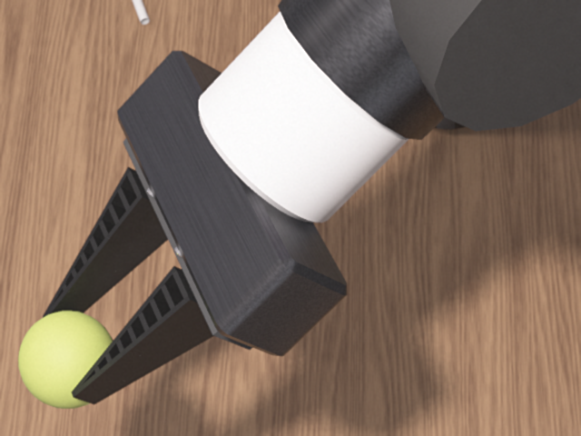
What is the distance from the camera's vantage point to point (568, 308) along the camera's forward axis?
940 mm

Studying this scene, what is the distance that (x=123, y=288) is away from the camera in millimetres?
962

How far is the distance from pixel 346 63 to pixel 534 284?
40.1 centimetres

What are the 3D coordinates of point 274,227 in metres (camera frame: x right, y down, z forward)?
(-0.006, 0.003, 0.592)

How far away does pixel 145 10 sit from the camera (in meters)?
1.071

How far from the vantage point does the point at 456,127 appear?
100.4 cm

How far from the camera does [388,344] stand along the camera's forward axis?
3.063 feet

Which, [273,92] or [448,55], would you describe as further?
[273,92]

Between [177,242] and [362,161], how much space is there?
0.078 m

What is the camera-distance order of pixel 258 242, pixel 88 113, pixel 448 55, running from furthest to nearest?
pixel 88 113
pixel 258 242
pixel 448 55

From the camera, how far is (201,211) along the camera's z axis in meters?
0.617

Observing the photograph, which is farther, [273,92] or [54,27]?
[54,27]

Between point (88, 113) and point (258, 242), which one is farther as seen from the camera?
point (88, 113)

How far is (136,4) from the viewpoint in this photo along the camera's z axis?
1072 mm

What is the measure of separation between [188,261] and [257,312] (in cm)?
3.9

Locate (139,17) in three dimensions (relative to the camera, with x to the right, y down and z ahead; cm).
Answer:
(-9.8, -13.0, 106.7)

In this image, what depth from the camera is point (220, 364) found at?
93.2cm

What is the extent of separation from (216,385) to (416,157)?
19.3 cm

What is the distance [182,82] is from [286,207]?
0.079m

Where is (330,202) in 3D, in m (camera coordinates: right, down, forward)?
(0.015, -0.006, 0.613)

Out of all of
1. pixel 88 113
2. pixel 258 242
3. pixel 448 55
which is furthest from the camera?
pixel 88 113

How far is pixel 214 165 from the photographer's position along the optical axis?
621mm

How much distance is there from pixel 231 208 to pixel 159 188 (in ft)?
0.143
